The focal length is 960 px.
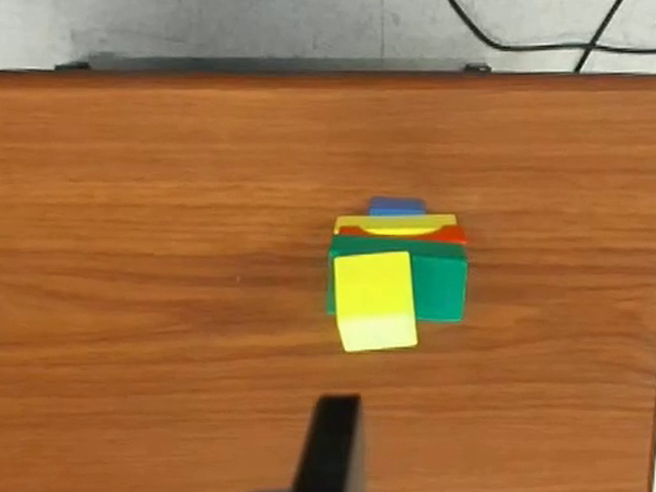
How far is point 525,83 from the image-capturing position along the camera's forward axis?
49.9 centimetres

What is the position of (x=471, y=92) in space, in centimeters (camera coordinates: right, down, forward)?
(7.5, -7.9, 49.9)

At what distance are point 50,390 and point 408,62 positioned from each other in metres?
0.753

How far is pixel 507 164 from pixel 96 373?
255mm

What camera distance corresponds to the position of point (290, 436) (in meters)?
0.556

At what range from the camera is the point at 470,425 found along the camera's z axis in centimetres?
54.3

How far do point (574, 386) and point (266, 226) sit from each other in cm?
19.3

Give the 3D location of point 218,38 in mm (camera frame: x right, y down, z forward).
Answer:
(-127, -248, 1218)

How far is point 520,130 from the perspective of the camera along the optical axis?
50.0 centimetres

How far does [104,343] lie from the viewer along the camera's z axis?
0.552 meters

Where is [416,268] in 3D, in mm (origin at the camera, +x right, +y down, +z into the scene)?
(35, 9, 381)

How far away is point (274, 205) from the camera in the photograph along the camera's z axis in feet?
1.717

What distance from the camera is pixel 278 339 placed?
54.2cm

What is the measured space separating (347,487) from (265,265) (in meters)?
0.406

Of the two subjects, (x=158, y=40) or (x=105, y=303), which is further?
(x=158, y=40)

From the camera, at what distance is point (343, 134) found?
1.675 feet

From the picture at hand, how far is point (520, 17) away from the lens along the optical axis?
3.862 ft

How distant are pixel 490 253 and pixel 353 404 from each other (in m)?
0.384

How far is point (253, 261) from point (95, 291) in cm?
8.8
